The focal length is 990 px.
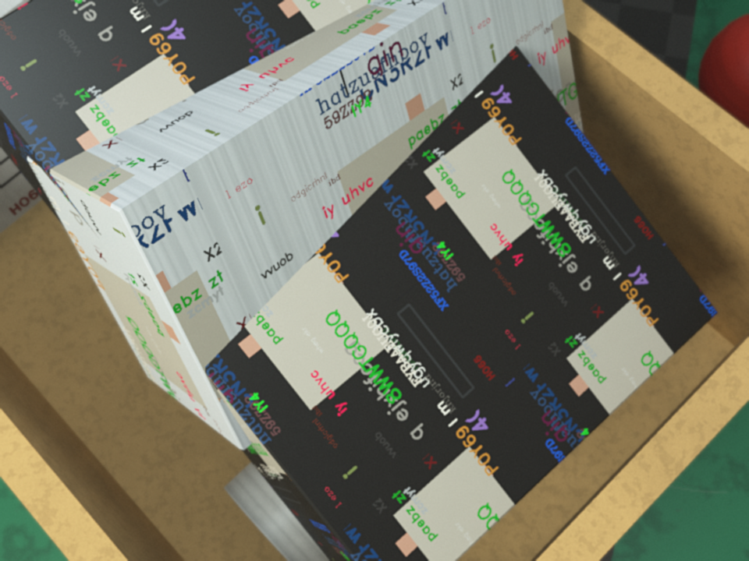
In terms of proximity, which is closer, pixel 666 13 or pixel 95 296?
pixel 95 296

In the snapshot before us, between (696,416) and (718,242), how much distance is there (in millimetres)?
101

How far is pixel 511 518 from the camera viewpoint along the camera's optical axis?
41.3cm

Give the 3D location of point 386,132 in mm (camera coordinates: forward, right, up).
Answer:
(306, 4, 46)

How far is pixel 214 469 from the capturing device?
0.427 metres

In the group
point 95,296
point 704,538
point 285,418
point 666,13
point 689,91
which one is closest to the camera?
point 285,418

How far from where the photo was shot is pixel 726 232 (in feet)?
1.228

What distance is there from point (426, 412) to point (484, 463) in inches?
0.96

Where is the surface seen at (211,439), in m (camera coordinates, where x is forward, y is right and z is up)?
(0.431, -0.071, -0.070)

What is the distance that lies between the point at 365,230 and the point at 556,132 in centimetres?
7.6

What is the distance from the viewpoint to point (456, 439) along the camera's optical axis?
306mm

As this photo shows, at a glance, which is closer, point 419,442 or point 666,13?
point 419,442

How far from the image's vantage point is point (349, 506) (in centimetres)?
29.4

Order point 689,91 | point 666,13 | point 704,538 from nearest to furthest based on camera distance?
point 689,91
point 704,538
point 666,13

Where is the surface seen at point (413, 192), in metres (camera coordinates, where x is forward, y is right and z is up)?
(0.314, 0.012, 0.028)

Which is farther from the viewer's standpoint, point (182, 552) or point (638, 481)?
point (182, 552)

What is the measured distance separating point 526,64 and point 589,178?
4.4cm

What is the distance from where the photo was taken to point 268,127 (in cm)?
27.6

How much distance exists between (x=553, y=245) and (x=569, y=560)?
10.0cm

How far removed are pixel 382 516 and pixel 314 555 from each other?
7.5 centimetres

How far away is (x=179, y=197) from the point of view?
10.41 inches

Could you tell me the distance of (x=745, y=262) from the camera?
0.379 metres

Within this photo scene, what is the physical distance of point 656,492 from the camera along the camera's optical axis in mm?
300
